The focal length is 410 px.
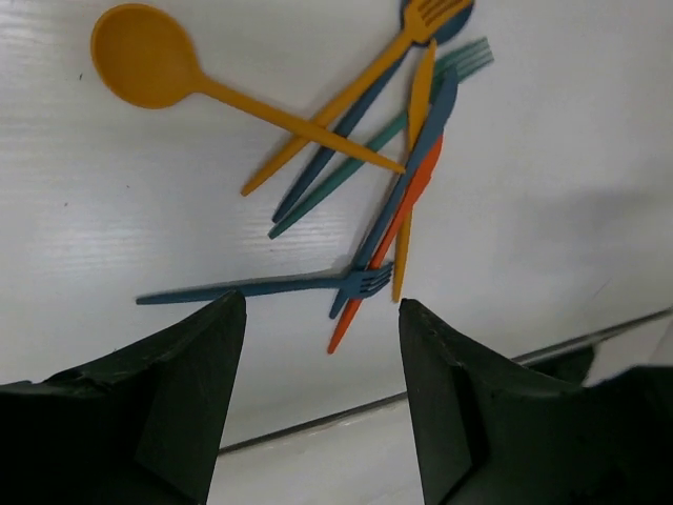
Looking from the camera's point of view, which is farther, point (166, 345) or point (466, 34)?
point (466, 34)

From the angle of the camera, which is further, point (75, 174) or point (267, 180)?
point (267, 180)

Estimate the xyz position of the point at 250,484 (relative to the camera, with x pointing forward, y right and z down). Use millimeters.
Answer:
(345, -72, 192)

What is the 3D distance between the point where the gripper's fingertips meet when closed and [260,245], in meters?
0.117

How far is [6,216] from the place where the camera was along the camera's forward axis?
189 millimetres

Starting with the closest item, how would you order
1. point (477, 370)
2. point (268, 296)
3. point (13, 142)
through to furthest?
point (477, 370), point (13, 142), point (268, 296)

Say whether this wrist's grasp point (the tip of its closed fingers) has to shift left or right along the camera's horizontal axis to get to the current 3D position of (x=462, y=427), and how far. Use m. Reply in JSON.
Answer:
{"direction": "right", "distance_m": 0.027}

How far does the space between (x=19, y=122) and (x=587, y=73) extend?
37.7cm

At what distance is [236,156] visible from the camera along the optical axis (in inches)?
8.89

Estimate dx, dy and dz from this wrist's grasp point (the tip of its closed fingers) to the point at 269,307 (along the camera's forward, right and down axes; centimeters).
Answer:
(13.2, -3.9, 1.8)

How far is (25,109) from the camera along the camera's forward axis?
0.576ft

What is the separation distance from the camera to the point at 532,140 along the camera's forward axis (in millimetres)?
327

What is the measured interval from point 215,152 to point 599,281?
466 mm

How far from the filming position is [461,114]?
28.4 centimetres

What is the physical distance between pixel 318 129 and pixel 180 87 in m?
0.074

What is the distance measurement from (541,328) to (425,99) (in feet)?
1.087

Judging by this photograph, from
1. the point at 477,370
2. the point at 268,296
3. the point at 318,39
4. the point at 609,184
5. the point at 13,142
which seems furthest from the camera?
the point at 609,184

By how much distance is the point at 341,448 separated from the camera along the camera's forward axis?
0.383 metres

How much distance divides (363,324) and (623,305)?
416 millimetres

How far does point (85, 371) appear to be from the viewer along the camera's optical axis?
0.077m

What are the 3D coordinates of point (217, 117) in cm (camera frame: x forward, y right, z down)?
(21.3, -6.2, -7.2)

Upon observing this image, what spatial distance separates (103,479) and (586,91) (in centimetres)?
39.7

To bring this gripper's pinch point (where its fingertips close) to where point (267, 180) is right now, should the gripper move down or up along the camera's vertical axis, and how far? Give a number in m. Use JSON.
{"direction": "up", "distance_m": 0.061}

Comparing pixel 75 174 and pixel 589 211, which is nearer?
pixel 75 174

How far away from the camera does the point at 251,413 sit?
12.48 inches

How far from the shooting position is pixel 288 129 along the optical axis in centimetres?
22.4

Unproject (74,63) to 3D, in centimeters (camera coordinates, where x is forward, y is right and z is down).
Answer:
(17.6, -11.3, -8.3)
